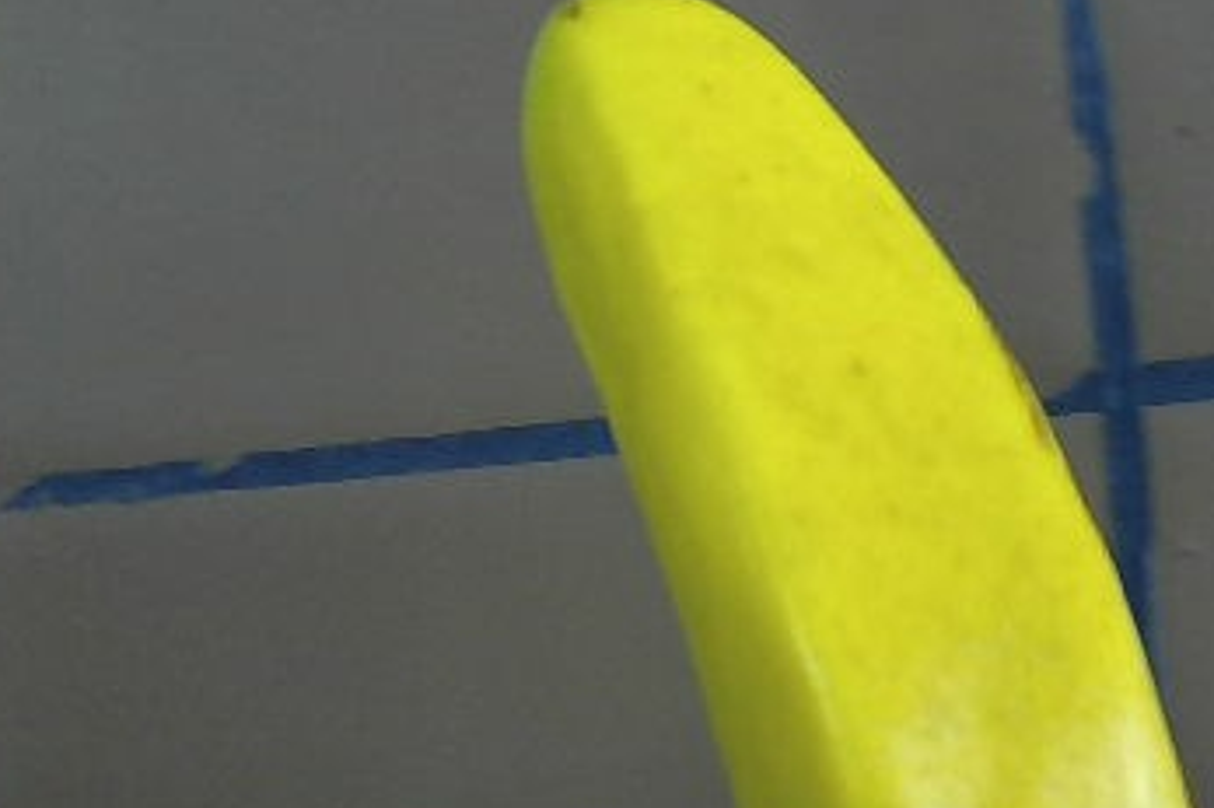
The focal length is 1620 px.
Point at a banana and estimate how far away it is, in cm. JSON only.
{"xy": [935, 718], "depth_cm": 12.6}
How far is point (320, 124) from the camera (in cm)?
48.1
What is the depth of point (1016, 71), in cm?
39.7
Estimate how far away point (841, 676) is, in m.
0.13
